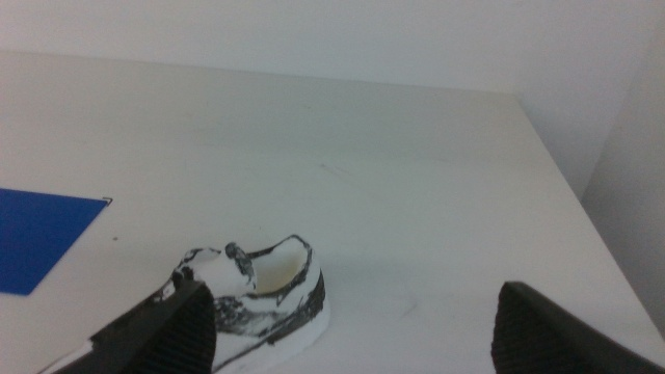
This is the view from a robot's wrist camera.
**Question:** Pixel (586, 77) is how far from the mat at (37, 239)? A rough figure will do.
**Answer:** around 63 centimeters

**Question:** Which is nearest the camera out of the mat at (37, 239) and pixel (586, 77)?
**Answer:** the mat at (37, 239)

**Question:** How far does the shoe at (260, 296) lie from the point of view of this shot? A rough figure will do.
**Answer:** around 23 centimeters

**Question:** distance from camera to pixel (219, 54)? A rough figure will do.
**Answer:** around 62 centimeters

**Question:** Tell me the distance from the viewpoint to pixel (136, 163). A rough figure will do.
**Answer:** around 43 centimeters

**Question:** From where this photo was taken, how far away is pixel (631, 197)? A rough figure will do.
**Answer:** around 59 centimeters

**Question:** Please tell me whether pixel (617, 189) or pixel (531, 184) is farther from the camera.
**Answer:** pixel (617, 189)

